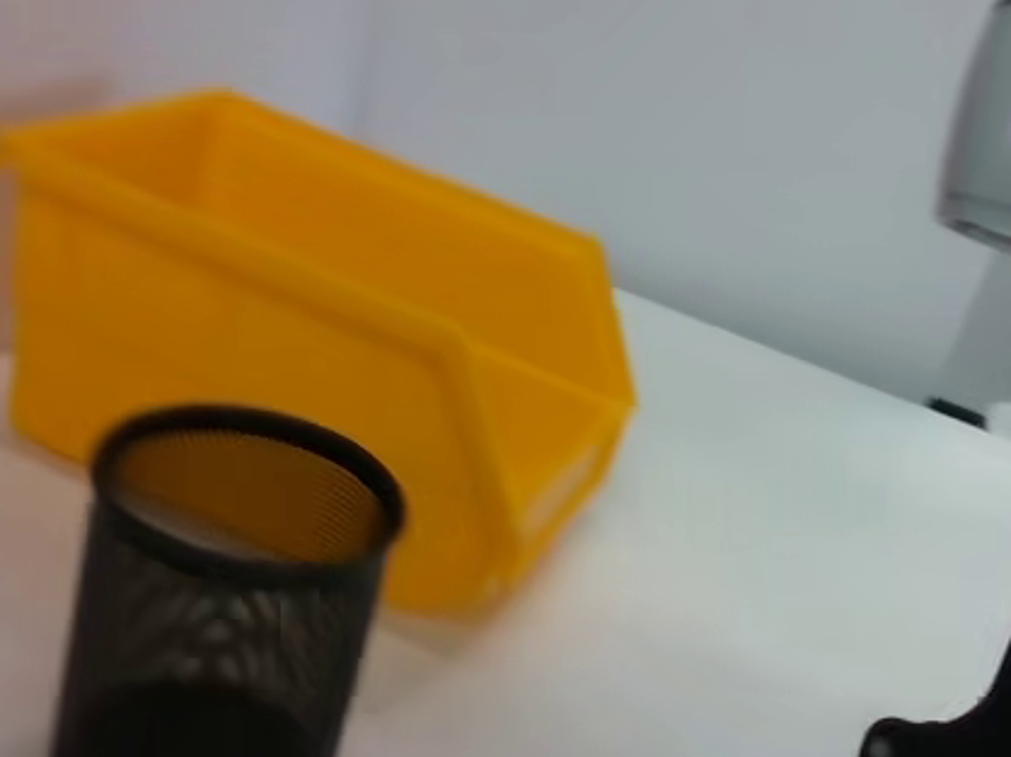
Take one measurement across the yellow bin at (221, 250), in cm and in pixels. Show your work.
Real size ~ 23.7 cm
Opposite edges: (20, 229), (607, 467)
Apparent size = sqrt((607 - 20)**2 + (467 - 229)**2) = 633 px
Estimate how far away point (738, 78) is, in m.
0.86
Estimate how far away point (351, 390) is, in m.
0.50
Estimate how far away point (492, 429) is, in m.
0.49
